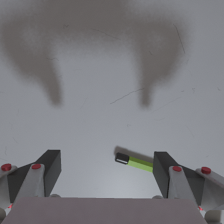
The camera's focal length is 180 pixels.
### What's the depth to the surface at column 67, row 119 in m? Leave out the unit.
0.158

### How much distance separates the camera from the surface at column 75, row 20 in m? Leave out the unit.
0.142

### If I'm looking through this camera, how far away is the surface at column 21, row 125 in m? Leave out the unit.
0.158

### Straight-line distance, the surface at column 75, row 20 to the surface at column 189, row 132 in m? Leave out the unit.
0.136

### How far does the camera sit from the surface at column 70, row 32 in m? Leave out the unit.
0.144

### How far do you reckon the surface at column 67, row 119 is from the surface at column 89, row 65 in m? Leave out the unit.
0.050

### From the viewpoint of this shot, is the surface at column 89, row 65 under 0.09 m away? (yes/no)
no

